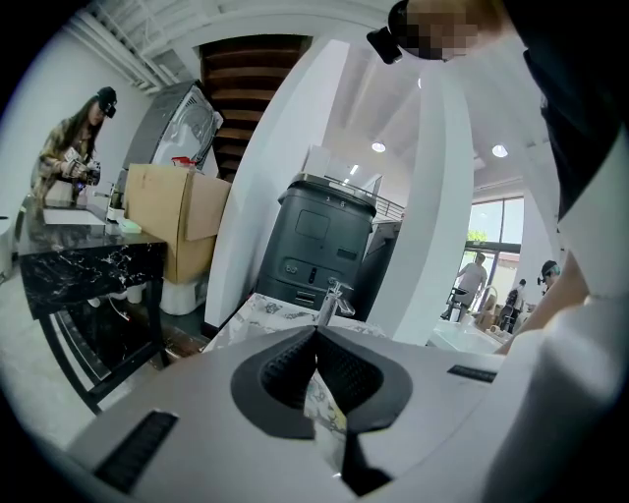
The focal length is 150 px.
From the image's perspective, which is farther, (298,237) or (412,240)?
(298,237)

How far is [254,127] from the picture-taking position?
61.06 inches

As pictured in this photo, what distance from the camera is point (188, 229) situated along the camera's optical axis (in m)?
0.447

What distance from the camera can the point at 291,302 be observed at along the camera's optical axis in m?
0.761

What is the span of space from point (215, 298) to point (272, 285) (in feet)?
1.042

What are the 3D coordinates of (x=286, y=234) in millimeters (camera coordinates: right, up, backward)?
(-143, 98, -751)

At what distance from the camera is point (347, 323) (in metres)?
0.453

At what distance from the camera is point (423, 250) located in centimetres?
49.3

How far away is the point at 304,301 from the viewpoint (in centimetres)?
76.8

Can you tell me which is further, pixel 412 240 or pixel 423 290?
pixel 412 240

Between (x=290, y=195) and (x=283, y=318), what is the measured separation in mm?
610

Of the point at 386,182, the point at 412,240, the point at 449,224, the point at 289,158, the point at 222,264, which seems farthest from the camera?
the point at 386,182

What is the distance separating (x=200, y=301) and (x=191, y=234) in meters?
0.770

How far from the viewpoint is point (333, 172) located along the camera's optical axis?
189.91 inches

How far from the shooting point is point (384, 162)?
4.172 metres

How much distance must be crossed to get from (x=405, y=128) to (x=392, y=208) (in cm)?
277.0

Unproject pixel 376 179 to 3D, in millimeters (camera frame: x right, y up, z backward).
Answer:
(2183, 2597, -4668)
